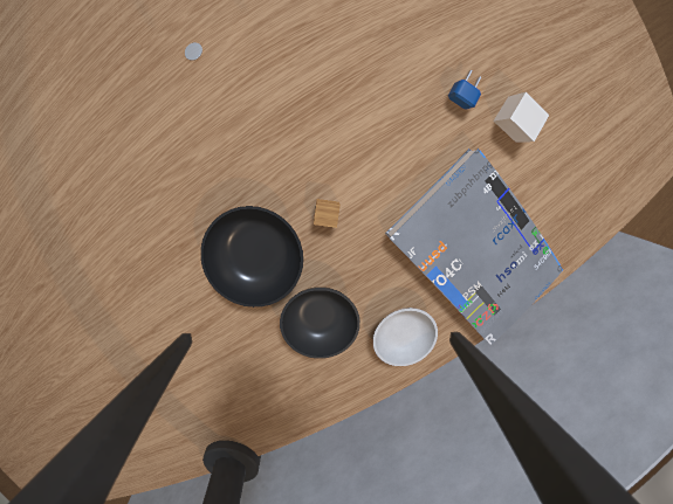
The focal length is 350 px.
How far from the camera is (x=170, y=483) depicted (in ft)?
1.597

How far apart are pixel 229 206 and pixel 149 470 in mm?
517

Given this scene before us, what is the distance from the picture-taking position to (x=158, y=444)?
457 mm

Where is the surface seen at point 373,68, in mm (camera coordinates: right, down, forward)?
(42, -197, 334)

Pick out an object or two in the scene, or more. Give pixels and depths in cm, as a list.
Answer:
- book (478, 246): 36.8 cm
- bowl (252, 256): 37.7 cm
- cube (327, 213): 34.9 cm
- plug (465, 92): 32.1 cm
- coin (193, 52): 31.4 cm

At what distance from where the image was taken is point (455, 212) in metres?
0.356

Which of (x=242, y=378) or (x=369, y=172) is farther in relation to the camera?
(x=242, y=378)

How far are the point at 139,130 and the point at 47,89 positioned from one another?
175 mm

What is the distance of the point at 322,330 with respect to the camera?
40.6cm

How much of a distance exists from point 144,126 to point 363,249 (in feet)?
0.954

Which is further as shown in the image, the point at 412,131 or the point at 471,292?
the point at 471,292

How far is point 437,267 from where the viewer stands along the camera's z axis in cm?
37.1

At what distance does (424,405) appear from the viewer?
0.708 meters

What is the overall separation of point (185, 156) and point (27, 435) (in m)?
0.730

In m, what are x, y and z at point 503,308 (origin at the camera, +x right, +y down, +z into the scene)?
(0.208, 0.070, 0.391)

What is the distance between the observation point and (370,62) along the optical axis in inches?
13.08

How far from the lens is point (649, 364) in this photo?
40.9cm

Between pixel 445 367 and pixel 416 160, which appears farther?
pixel 445 367
